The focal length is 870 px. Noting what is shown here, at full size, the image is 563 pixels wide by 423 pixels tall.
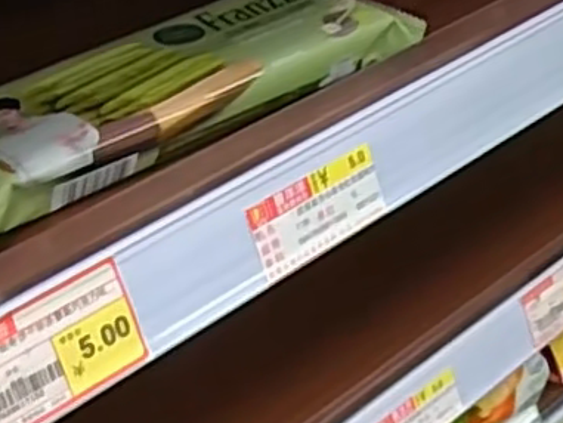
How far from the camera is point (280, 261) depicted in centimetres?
32.6

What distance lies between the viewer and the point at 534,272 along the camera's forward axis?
0.572 m

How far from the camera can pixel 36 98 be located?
0.305 metres

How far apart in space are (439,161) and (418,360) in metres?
0.167

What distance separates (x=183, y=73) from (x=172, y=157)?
3.2 cm

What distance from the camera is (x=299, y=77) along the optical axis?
34.1cm

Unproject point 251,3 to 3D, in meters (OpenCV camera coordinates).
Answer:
(-0.013, -0.087, 0.366)

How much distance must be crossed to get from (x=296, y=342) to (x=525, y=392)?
21.6cm

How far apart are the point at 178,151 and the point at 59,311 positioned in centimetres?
7.6

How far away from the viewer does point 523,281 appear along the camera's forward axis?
1.851ft

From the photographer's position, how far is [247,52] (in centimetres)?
33.2

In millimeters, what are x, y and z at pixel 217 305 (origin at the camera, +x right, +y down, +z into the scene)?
(-23, 33, 311)

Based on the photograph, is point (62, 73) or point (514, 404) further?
point (514, 404)

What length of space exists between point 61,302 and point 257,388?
0.841ft

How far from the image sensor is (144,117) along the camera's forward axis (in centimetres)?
29.9

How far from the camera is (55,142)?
0.283 m

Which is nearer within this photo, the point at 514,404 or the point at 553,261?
the point at 553,261

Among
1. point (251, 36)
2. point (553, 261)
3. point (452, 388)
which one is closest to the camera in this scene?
point (251, 36)

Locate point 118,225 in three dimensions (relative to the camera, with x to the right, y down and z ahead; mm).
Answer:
(-55, 5, 293)

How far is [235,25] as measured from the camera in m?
0.350

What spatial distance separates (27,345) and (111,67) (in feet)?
0.371

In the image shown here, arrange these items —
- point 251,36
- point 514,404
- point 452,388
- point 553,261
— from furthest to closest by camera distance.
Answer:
point 514,404, point 553,261, point 452,388, point 251,36

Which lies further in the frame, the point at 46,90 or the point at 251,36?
the point at 251,36
